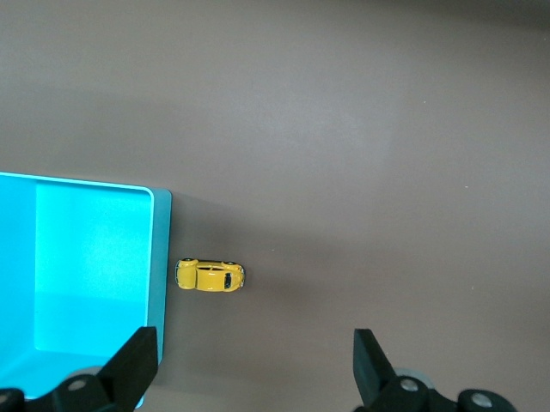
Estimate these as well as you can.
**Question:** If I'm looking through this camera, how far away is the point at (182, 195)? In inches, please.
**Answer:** approx. 21.4 in

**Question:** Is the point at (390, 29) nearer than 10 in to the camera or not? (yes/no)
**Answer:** no

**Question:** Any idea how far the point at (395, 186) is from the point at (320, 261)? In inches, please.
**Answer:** approx. 6.8 in

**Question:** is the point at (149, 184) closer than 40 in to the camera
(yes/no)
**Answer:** yes

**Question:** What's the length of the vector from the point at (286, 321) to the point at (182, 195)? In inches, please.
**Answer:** approx. 10.8 in

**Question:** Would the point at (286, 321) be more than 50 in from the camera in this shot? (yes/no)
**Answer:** no

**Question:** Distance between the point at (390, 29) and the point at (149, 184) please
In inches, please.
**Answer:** approx. 17.8 in

